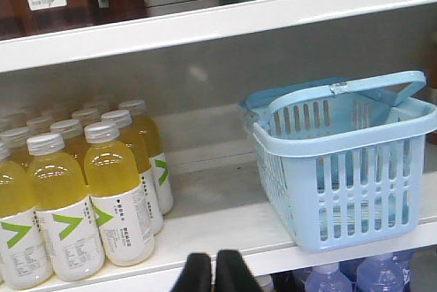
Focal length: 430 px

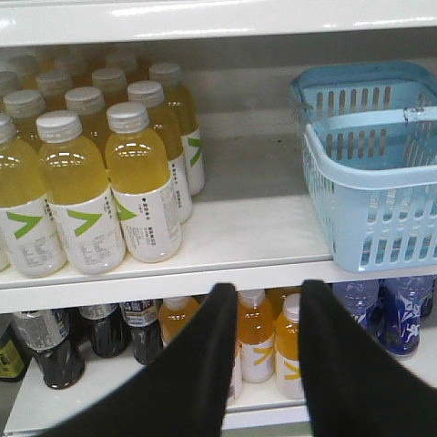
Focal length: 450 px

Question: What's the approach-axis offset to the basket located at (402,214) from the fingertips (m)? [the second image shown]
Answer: 0.326 m

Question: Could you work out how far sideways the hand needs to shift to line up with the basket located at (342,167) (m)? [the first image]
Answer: right: 0.148 m

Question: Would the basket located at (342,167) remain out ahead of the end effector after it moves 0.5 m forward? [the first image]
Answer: no

